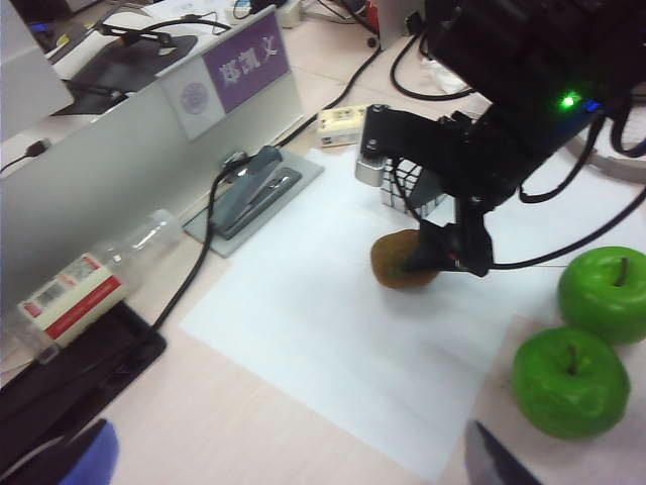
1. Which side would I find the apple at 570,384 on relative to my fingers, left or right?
right
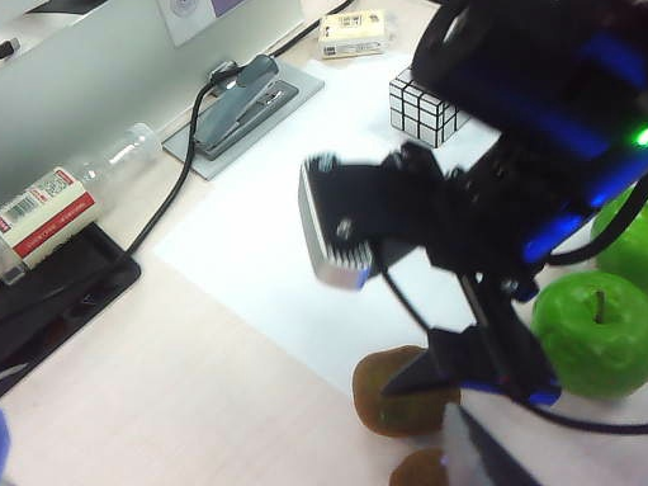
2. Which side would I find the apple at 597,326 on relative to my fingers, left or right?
right
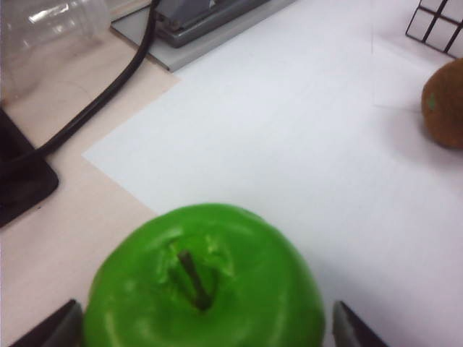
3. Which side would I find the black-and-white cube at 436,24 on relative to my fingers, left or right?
right
